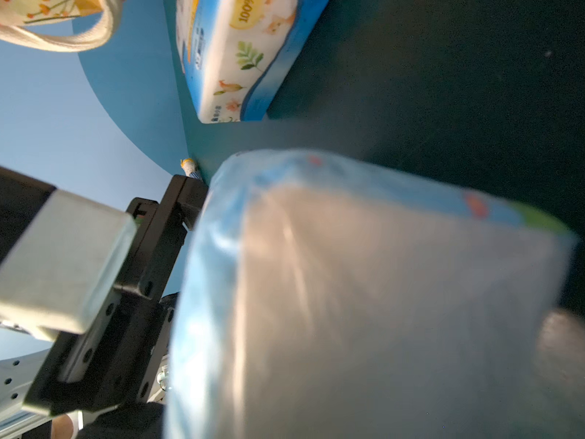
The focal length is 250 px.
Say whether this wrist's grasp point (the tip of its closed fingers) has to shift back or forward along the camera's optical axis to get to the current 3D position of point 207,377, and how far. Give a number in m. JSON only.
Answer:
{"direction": "back", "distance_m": 0.028}

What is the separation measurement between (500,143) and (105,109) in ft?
2.525

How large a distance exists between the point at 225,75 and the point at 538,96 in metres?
0.168

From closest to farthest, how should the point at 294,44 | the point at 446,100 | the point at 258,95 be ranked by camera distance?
the point at 446,100 < the point at 294,44 < the point at 258,95

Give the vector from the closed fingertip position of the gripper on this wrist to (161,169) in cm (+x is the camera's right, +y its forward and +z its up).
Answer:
(-36.7, 57.7, 17.8)

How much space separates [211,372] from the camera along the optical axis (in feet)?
0.209

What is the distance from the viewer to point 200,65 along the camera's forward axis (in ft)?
0.557

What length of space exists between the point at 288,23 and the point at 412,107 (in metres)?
0.094

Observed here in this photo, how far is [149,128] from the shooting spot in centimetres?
63.9

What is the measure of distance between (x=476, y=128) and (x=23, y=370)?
0.492 m

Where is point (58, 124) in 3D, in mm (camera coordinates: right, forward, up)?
(-554, 552, 209)

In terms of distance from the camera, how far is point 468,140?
10.6cm

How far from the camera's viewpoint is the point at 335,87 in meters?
0.161

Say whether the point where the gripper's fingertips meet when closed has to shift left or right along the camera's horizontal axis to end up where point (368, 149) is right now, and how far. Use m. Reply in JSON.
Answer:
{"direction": "right", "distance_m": 0.048}

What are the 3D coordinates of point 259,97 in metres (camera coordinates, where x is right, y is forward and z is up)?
(-0.029, 0.210, 0.100)

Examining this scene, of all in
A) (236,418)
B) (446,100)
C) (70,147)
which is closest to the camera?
(236,418)

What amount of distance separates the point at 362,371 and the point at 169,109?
0.756 m

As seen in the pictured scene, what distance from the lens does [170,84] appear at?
63.9 cm

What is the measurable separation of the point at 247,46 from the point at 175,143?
1.997 ft

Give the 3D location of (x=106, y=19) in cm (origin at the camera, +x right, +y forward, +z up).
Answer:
(-15.7, 19.4, 15.7)

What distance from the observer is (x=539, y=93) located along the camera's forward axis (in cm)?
8.5

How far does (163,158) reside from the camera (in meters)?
0.670

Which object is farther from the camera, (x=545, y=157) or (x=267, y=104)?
(x=267, y=104)

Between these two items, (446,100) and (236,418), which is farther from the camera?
(446,100)

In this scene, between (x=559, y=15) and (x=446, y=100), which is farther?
(x=446, y=100)

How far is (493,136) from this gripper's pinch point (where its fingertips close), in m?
0.113

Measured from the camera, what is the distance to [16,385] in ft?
0.927
